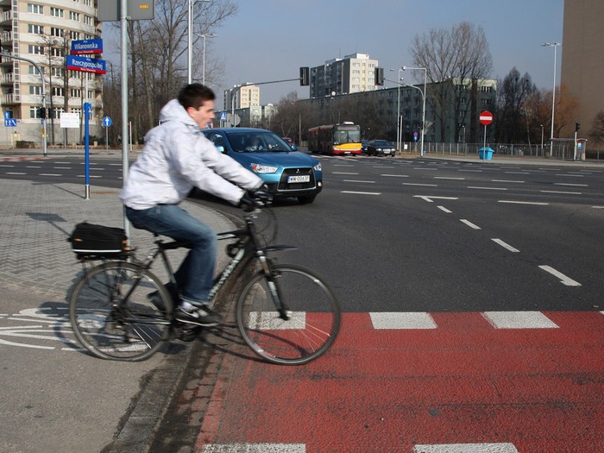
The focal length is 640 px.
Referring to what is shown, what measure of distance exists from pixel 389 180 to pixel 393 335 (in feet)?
60.5

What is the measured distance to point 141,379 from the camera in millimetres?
4246

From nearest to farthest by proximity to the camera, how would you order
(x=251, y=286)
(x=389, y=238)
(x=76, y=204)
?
(x=251, y=286), (x=389, y=238), (x=76, y=204)

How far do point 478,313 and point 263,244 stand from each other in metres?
2.46

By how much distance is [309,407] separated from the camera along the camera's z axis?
3826mm

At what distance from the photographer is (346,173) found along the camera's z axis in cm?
2837

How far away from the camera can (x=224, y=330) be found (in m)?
4.80

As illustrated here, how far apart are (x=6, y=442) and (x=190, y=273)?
61.8 inches

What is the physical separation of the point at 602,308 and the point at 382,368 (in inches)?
113

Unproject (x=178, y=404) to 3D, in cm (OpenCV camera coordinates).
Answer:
(-75, 108, 390)

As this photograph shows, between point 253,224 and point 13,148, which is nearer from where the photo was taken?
point 253,224

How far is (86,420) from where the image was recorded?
11.7ft

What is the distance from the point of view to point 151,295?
446 centimetres

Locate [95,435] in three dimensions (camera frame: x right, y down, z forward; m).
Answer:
(-1.09, 1.10, 3.40)

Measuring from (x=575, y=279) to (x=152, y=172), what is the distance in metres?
5.32

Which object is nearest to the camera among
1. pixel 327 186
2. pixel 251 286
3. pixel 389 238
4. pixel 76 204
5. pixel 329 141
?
pixel 251 286

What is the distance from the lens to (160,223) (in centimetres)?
438

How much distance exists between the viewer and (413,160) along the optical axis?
49.3 m

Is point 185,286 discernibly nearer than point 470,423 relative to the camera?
No

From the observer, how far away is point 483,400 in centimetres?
391

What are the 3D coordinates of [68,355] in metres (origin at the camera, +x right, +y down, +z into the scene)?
(-1.68, 0.93, 4.67)

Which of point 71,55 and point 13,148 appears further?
point 13,148

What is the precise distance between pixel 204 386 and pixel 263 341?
608 millimetres
